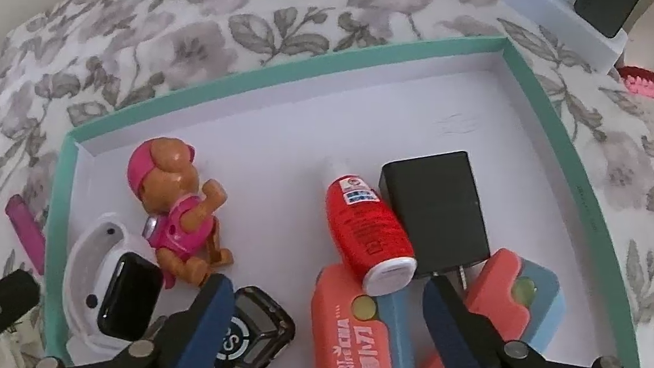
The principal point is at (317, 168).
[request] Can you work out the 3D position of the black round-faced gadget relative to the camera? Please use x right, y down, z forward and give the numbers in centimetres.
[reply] (-3.3, 6.4, 12.5)
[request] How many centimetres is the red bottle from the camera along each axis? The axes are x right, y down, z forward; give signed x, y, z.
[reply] (1.6, 1.5, 13.0)
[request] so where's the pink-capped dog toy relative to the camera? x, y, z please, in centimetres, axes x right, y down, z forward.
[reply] (-7.2, 0.4, 15.6)
